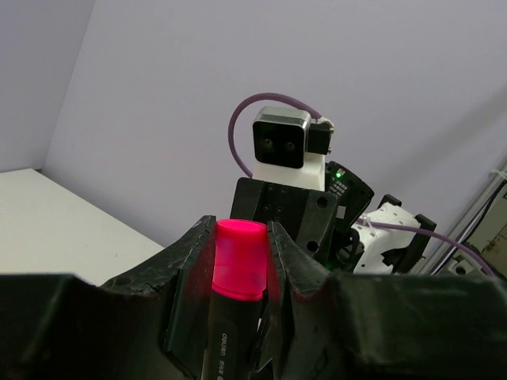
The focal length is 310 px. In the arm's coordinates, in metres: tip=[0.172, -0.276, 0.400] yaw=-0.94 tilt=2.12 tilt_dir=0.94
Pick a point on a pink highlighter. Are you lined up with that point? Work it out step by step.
Pink highlighter: pixel (242, 241)
Going straight down, the gripper lands at: (240, 227)
Offset right in the picture ≈ 0.002 m
Offset up in the picture ≈ -0.011 m
Picture right, in the arm's axes = (cos(yaw), sin(yaw)) = (cos(-0.94), sin(-0.94)) = (0.590, -0.808)
Picture up, in the arm's axes = (-sin(yaw), cos(yaw)) = (0.808, 0.590)
Move = offset right · picture right + offset up · picture up = 0.002 · (0.590, -0.808) + (-0.011) · (0.808, 0.590) = (-0.008, -0.008) m
Target = tip + move = (0.172, -0.276) + (-0.008, -0.008) = (0.164, -0.284) m
Length of the move = √((-0.008)² + (-0.008)²) = 0.011 m
Lined up (within 0.02 m)? 0.011 < 0.02, so yes
